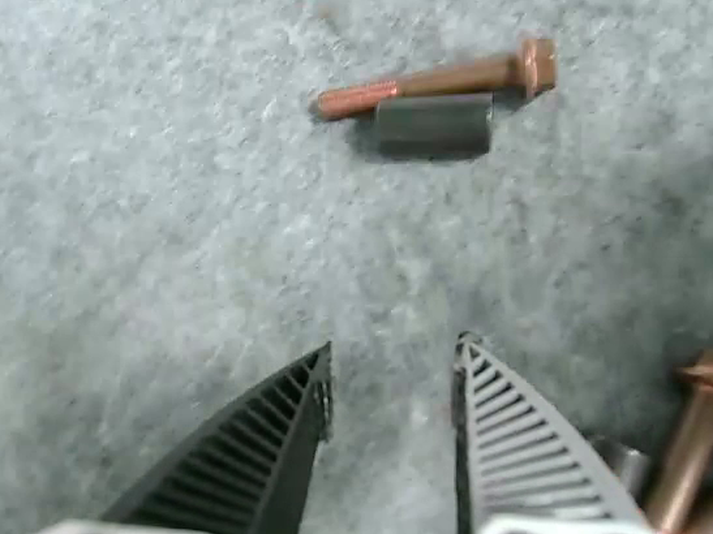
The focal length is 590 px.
> Could you estimate how far the point at (336, 513) is from the camera?
1: 27 centimetres
2: 17 centimetres
2
> I'm wondering how far the point at (509, 265) is from the point at (592, 177).
1: 1 centimetre
2: 6 centimetres
3: 2 centimetres
4: 4 centimetres
4
> The point at (46, 207) or the point at (592, 177), farther from camera?
1: the point at (46, 207)
2: the point at (592, 177)
1
> Tell me the distance between the point at (454, 210) and the point at (46, 207).
1: 7 centimetres
2: 3 centimetres
3: 15 centimetres
3
> what depth is the point at (146, 106) at
1: 36 centimetres
2: 22 centimetres
2
> The point at (253, 456) vs the point at (454, 210): is the first one farther from the camera?
1: Yes
2: No
2
